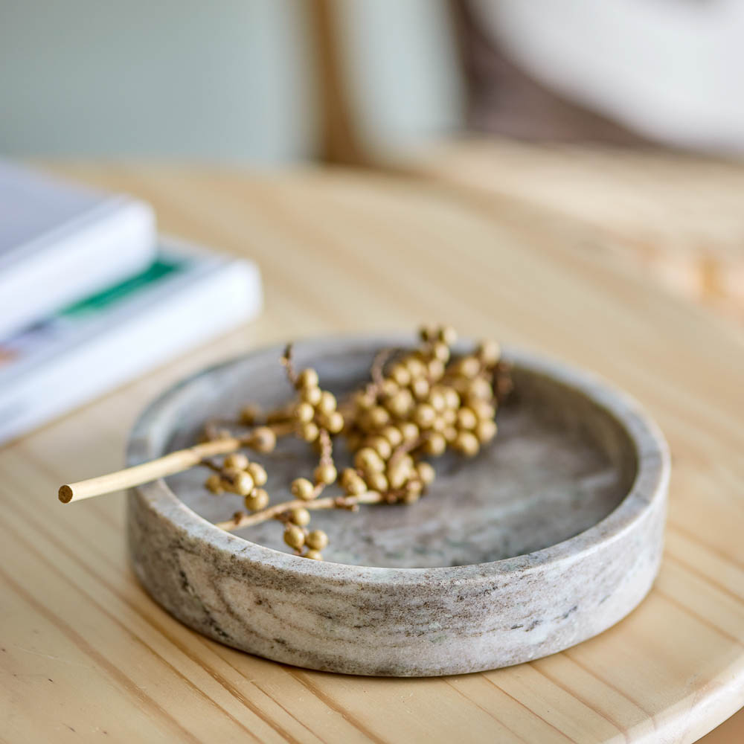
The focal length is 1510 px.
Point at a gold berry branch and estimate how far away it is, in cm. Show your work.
Location: (368, 426)
Edges: (63, 501), (510, 385)
Span in pixels = √((510 − 63)² + (501 − 385)²) = 462 px
Real span ≈ 18.2 cm
Depth = focal length × real span ÷ span in pixels = 1510 × 18.2 ÷ 462 = 59.5 cm
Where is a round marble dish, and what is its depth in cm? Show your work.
Location: (425, 557)
Edges: (131, 539), (663, 520)
Span in pixels = √((663 − 131)² + (539 − 520)²) = 532 px
Real span ≈ 19.0 cm
Depth = focal length × real span ÷ span in pixels = 1510 × 19.0 ÷ 532 = 53.9 cm
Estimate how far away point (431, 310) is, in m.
0.793
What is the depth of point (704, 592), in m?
0.571
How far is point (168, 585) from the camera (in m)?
0.536
